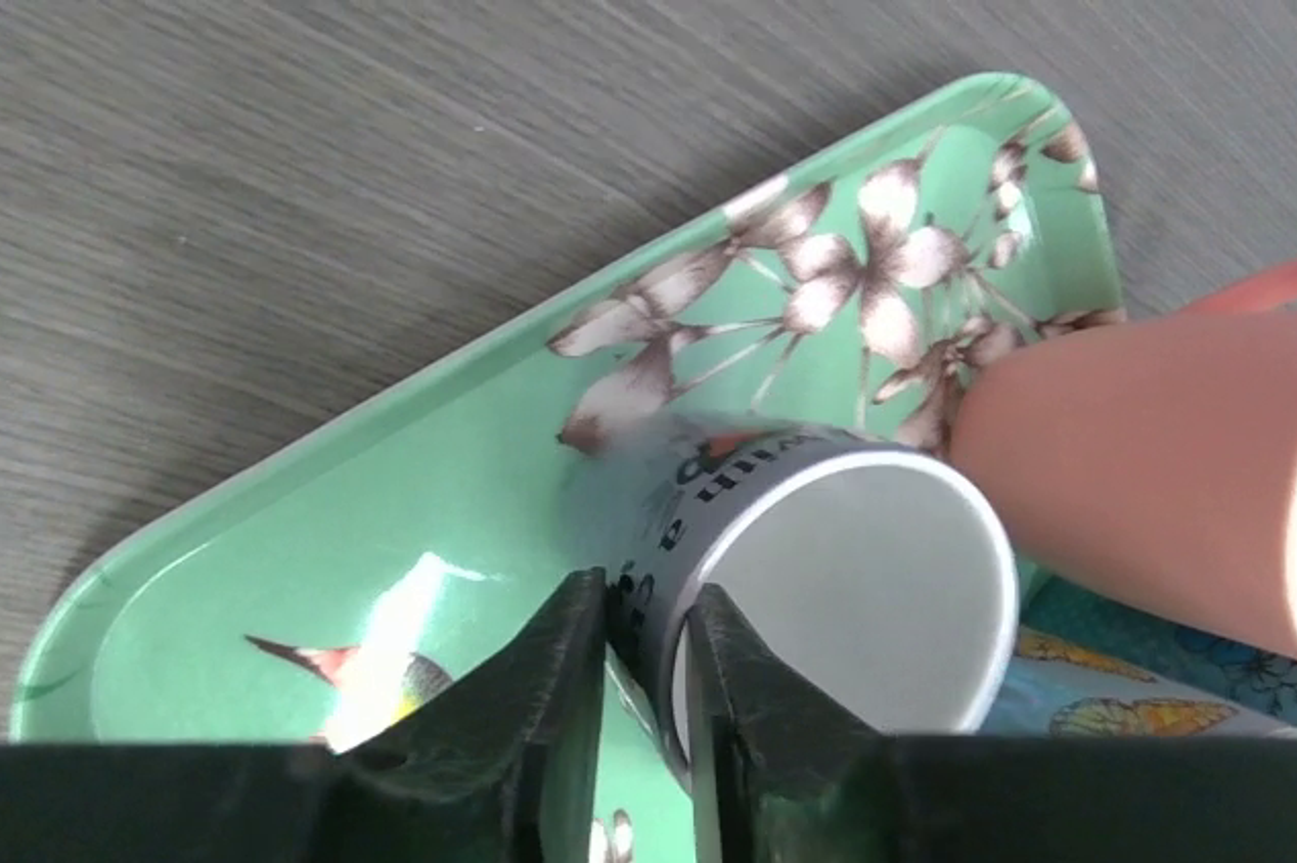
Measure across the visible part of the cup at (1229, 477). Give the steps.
Real size ~ 8.7 cm
Endpoints: (1177, 314), (1286, 655)
Apparent size = sqrt((1286 - 1177)**2 + (655 - 314)**2) = 358 px
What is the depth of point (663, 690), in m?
0.129
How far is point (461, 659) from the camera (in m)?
0.208
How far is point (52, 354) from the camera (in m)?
0.162
